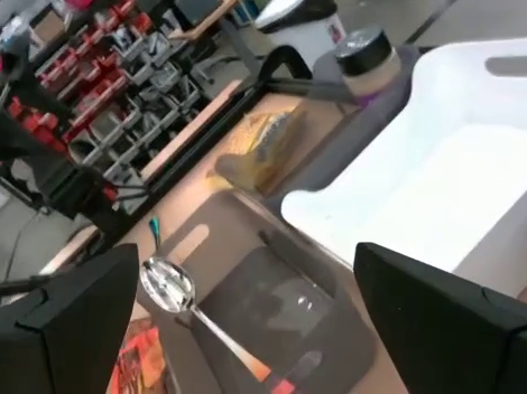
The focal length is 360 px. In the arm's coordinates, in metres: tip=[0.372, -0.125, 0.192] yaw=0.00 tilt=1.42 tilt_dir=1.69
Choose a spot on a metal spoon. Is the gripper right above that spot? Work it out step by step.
Metal spoon: at (187, 305)
Where the gripper would land: below the image
Gap right in the image ≈ -0.144 m
Gap up in the image ≈ 0.152 m
Image right, in the arm's axes = (cos(yaw), sin(yaw)) = (cos(0.00), sin(0.00)) = (1.000, 0.000)
Image up, in the arm's axes = (-sin(yaw), cos(yaw)) = (0.000, 1.000)
Move = gap right * image right + gap up * image up = -0.144 * (1.000, 0.000) + 0.152 * (0.000, 1.000) = (-0.144, 0.152) m
New position = tip + move = (0.372, -0.125) + (-0.144, 0.152) = (0.228, 0.027) m
Length of the move = sqrt((-0.144)^2 + 0.152^2) = 0.209 m
Lined up (within 0.02 m)? 0.209 >= 0.02, so no
